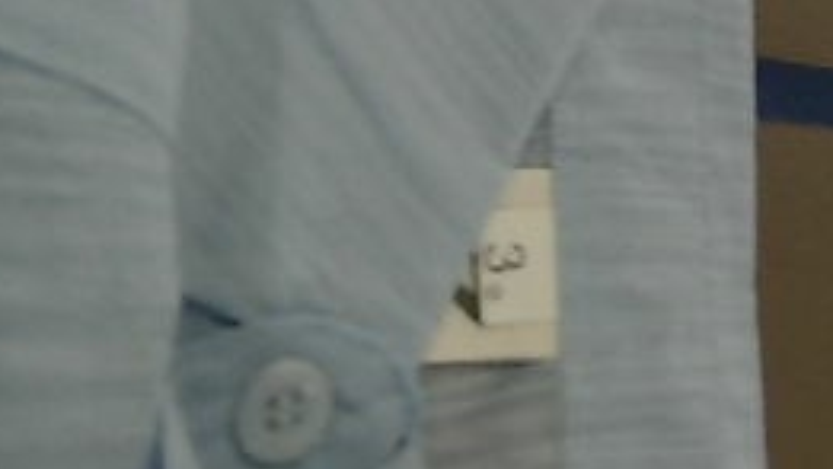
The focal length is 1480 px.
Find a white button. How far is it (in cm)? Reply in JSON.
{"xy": [285, 409], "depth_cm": 17.2}
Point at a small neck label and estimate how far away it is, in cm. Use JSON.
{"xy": [512, 295], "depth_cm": 19.5}
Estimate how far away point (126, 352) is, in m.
0.146
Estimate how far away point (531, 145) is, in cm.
20.0
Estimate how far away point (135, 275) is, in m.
0.148
